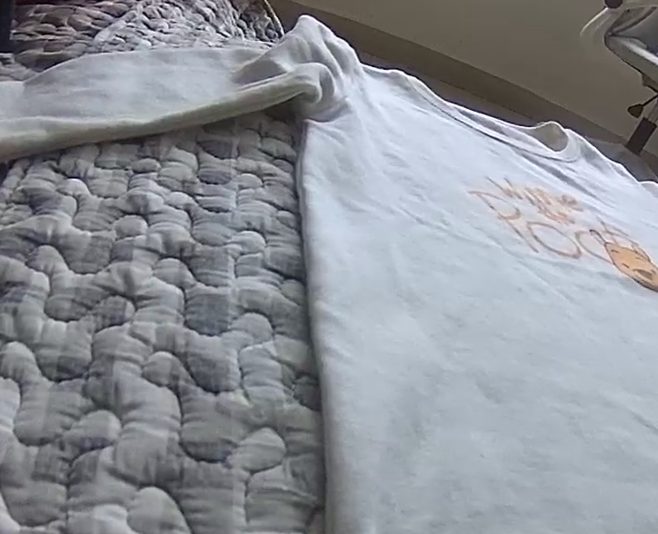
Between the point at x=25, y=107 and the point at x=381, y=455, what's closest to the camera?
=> point at x=381, y=455
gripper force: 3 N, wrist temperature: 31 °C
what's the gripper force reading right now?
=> it's 3 N
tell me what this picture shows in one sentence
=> a white long-sleeved top with an orange cartoon print is laid out on a grey quilted cover.
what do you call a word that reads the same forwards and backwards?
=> it's called a palindrome.
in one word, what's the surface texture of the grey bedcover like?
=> quilted
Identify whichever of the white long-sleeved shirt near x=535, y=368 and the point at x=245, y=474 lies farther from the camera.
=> white long-sleeved shirt near x=535, y=368
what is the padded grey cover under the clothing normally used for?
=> it's normally spread over a bed for warmth and comfort.
